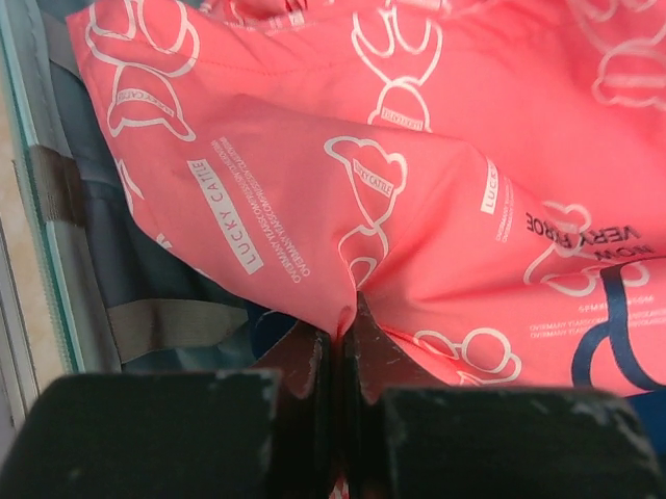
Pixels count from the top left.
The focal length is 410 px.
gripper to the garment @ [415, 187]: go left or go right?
right
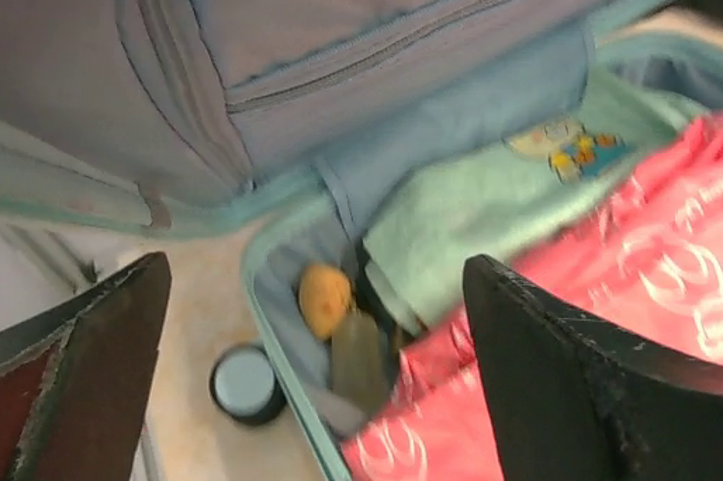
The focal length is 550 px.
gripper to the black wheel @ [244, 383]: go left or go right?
left
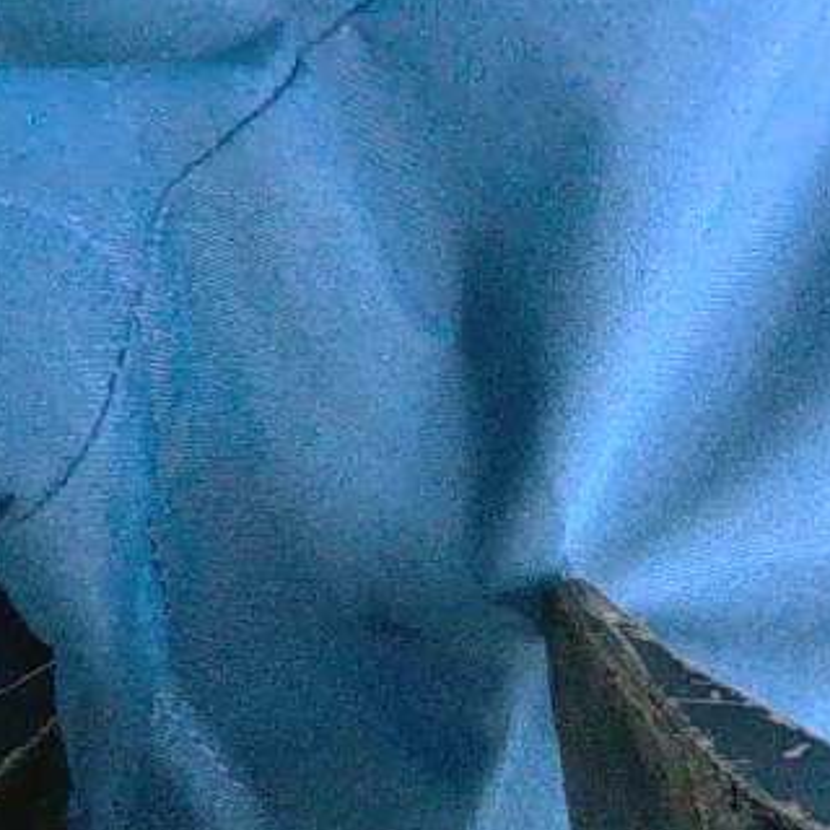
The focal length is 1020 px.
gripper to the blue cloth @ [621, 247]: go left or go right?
right
